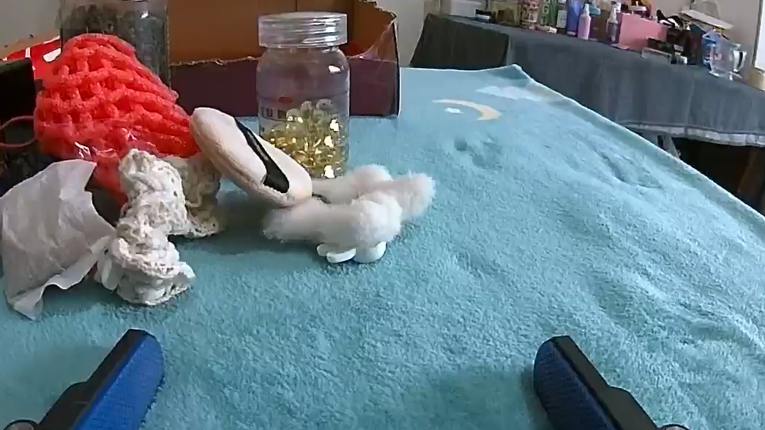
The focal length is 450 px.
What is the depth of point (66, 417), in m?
0.067
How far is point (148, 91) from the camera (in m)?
0.160
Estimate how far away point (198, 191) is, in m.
0.156
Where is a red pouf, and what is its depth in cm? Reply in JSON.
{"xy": [99, 105], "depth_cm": 14.7}
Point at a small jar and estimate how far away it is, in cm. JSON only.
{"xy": [303, 69], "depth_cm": 18.8}
